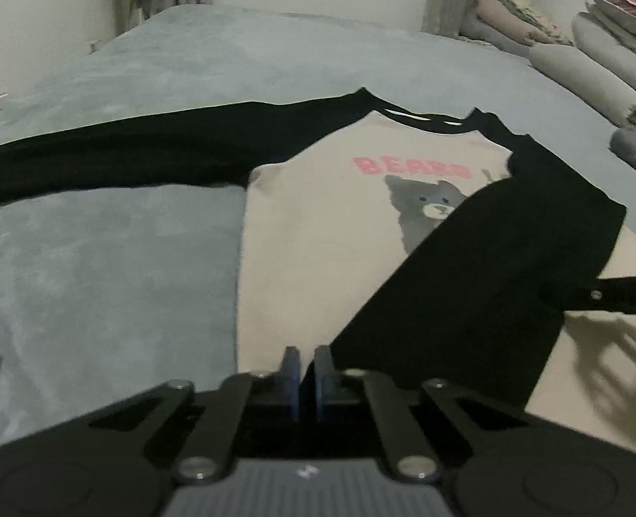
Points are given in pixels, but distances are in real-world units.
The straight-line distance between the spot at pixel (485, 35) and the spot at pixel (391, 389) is 2331 mm.
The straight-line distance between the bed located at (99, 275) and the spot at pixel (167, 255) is 40 mm.
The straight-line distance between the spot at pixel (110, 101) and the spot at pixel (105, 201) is 211 mm.
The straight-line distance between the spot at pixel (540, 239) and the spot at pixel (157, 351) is 253 mm.
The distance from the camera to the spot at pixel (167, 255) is 191 mm.
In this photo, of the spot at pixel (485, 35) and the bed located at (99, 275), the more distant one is the spot at pixel (485, 35).
